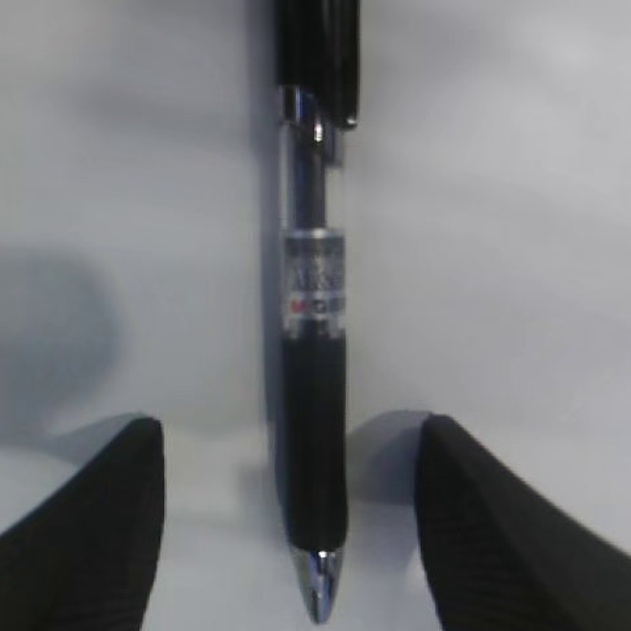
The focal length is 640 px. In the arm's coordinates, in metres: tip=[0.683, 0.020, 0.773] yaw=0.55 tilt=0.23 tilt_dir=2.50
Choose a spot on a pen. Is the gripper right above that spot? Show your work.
Pen: pixel (318, 38)
Going straight down, the gripper lands at: (291, 464)
Error right in the image ≈ 0.005 m
Error up in the image ≈ 0.075 m
Image right, in the arm's axes = (cos(yaw), sin(yaw)) = (cos(0.55), sin(0.55)) = (0.853, 0.523)
Image up, in the arm's axes = (-sin(yaw), cos(yaw)) = (-0.523, 0.853)
Move = error right × image right + error up × image up = 0.005 × (0.853, 0.523) + 0.075 × (-0.523, 0.853) = (-0.035, 0.067) m
Target = tip + move = (0.683, 0.020) + (-0.035, 0.067) = (0.648, 0.087) m
Distance to move = √((-0.035)² + 0.067²) = 0.076 m
Lined up (within 0.02 m)? 0.076 ≥ 0.02, so no
